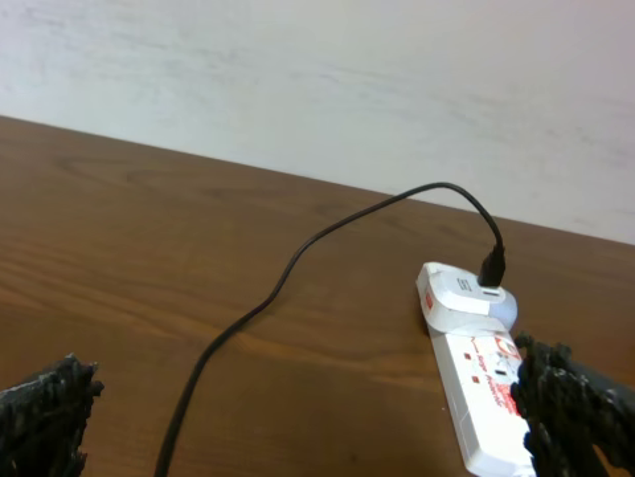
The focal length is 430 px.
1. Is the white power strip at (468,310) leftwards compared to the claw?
No.
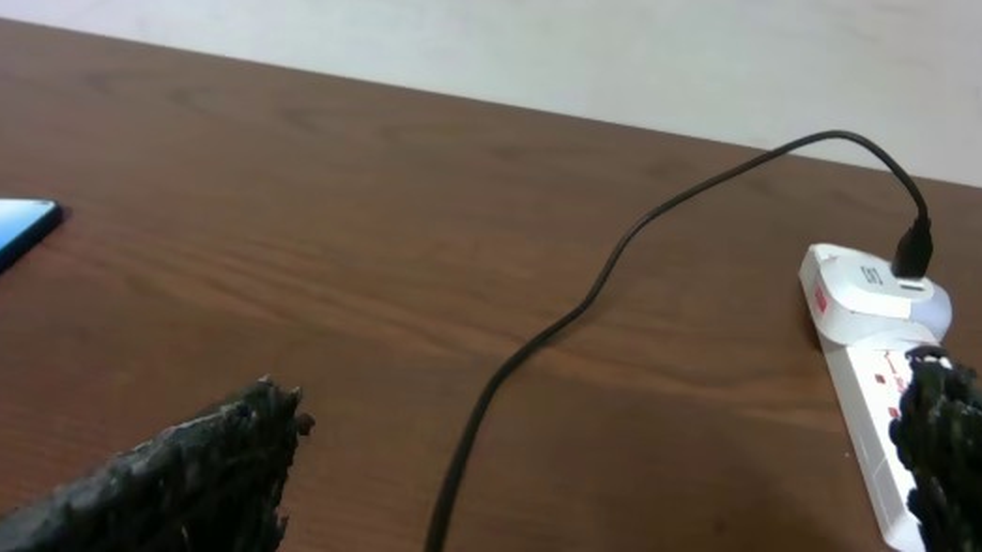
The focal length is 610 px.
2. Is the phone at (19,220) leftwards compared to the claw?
Yes.
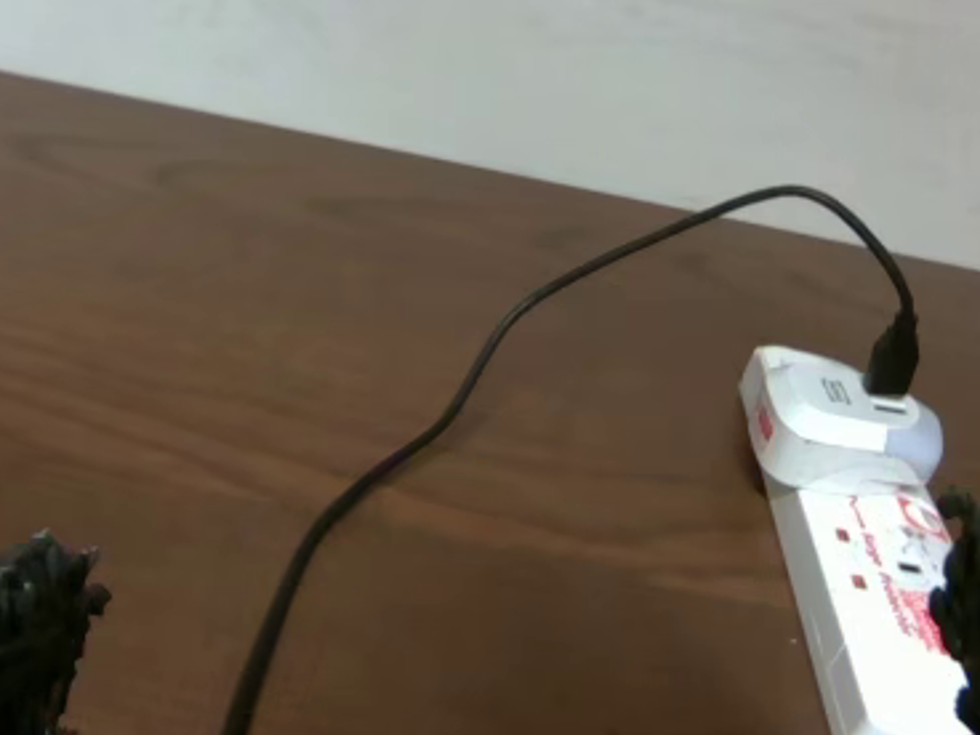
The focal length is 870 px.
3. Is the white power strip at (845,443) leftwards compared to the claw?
No.
